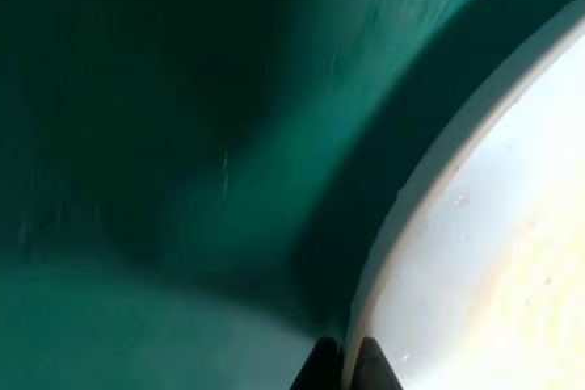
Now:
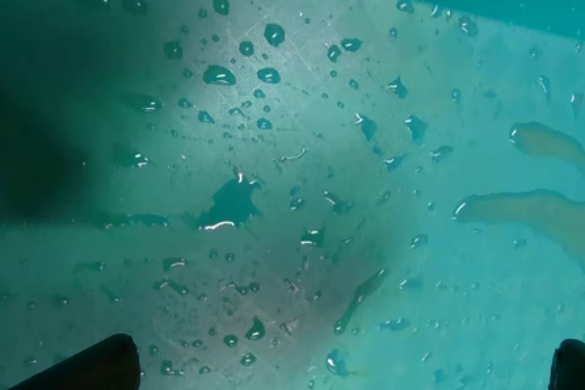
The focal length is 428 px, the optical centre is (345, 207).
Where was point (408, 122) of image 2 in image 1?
out of view
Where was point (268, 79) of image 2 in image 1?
out of view
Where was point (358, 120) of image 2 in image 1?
out of view
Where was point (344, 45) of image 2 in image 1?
out of view
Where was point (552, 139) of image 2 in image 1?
out of view
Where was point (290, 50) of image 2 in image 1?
out of view
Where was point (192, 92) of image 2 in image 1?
out of view
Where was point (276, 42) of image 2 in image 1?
out of view
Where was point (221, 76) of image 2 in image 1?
out of view
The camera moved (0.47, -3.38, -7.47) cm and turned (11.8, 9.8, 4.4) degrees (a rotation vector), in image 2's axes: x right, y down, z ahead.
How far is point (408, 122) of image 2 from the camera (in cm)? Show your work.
Same point in image 1: out of view, so can't triangulate
Estimated depth ≈ 14.4 cm
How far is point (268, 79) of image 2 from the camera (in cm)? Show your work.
Same point in image 1: out of view, so can't triangulate
Estimated depth ≈ 12.3 cm
